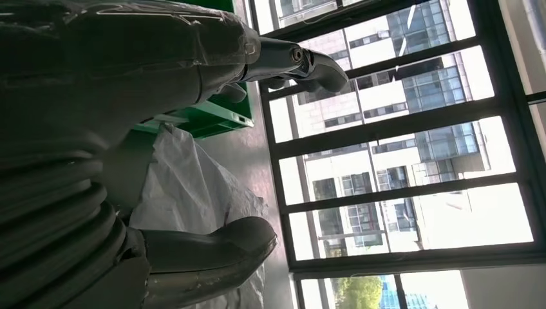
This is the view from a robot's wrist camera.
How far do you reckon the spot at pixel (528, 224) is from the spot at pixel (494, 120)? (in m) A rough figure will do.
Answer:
0.7 m.
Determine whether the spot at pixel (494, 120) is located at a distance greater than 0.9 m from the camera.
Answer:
Yes.
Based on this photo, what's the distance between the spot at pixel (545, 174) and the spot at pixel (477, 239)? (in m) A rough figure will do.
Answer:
0.6 m.
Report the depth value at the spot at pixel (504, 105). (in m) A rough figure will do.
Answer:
1.8 m.
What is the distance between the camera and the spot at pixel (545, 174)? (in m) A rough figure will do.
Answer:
1.7 m.
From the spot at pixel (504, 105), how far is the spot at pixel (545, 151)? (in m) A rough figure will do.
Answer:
0.4 m.
